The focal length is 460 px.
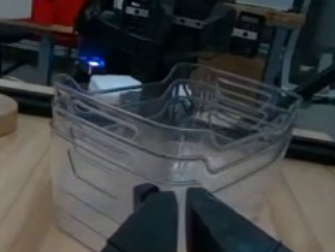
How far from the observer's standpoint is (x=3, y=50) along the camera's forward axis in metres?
3.081

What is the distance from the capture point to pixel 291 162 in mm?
760

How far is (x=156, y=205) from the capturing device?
93 mm

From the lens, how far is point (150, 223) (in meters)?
0.083

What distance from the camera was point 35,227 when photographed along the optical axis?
43.8 cm

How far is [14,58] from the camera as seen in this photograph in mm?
3149

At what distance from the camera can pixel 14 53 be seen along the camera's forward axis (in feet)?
10.329

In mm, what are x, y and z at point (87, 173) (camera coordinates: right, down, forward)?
(-71, 42, 400)

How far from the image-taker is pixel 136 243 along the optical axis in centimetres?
7.4

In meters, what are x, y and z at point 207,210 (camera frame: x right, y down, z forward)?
(0.008, 0.017, 0.091)

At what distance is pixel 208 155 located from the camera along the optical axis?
0.372m
